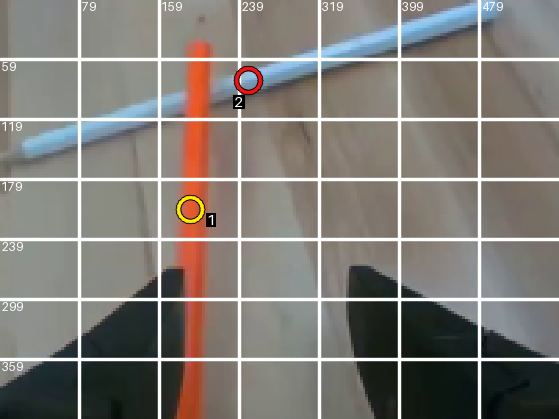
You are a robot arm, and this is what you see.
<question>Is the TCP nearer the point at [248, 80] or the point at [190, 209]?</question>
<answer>the point at [190, 209]</answer>
